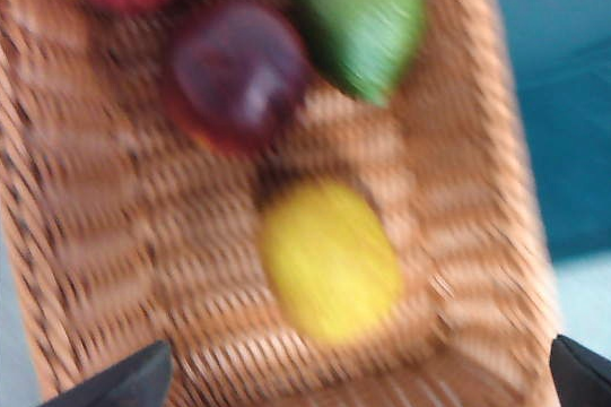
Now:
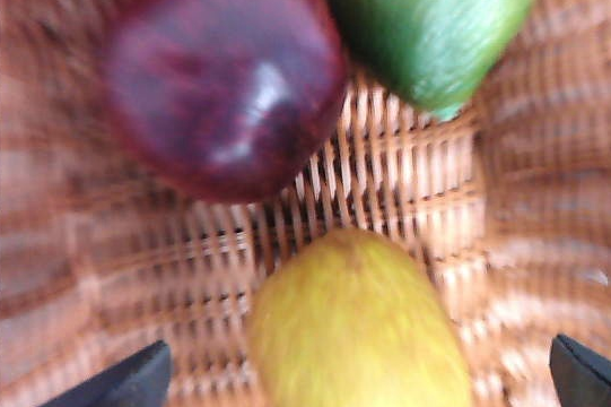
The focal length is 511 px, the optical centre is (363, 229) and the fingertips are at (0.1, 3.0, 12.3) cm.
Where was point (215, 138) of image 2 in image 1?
[238, 105]
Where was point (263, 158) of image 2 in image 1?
[267, 120]
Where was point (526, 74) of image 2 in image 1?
[427, 79]
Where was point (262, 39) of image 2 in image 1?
[264, 48]
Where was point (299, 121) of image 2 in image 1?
[287, 98]
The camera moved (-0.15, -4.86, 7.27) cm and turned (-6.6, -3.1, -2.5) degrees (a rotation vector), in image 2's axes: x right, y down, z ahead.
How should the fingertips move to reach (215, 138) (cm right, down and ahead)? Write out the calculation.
Match in image 1: (238, 105)
Lens distortion: small
Corrected for the turn = (238, 105) rotated by (6.6, 3.1, 2.5) degrees = (270, 37)
Parallax in y = 37 − 138 = -101 px
Pixels from centre = 37 − 229 = -192 px
Depth = (focal length × move down − pixels from centre × move ahead) / parallax = (511 × (-4.86) − (-192) × 7.27) / (-101) = (-2483.46 − (-1395.84)) / (-101) = -1087.62 / (-101) = 10.8 cm
Right of the camera = (x − centre x) × depth / focal length = (215 − 363) × 10.8 / 511 = -3.1 cm
Down from the camera = (y − centre y) × depth / focal length = (138 − 229) × 10.8 / 511 = -1.9 cm
From the fingertips = (right, down, depth) − fingertips = (-3.1, -1.9, 10.8) − (0.1, 3.0, 12.3) = (-3.2, -4.9, -1.5) cm
Would the fingertips close on that exact spot? no
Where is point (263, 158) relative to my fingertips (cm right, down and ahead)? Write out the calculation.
Match in image 1: (267, 120)
Lens distortion: small
Corrected for the turn = (267, 120) rotated by (6.6, 3.1, 2.5) degrees = (299, 54)
Parallax in y = 54 − 158 = -104 px
Pixels from centre = 54 − 229 = -175 px
Depth = (focal length × move down − pixels from centre × move ahead) / parallax = (511 × (-4.86) − (-175) × 7.27) / (-104) = (-2483.46 − (-1272.25)) / (-104) = -1211.21 / (-104) = 11.6 cm
Right of the camera = (x − centre x) × depth / focal length = (263 − 363) × 11.6 / 511 = -2.3 cm
Down from the camera = (y − centre y) × depth / focal length = (158 − 229) × 11.6 / 511 = -1.6 cm
From the fingertips = (right, down, depth) − fingertips = (-2.3, -1.6, 11.6) − (0.1, 3.0, 12.3) = (-2.4, -4.6, -0.7) cm
Would the fingertips close on that exact spot? no
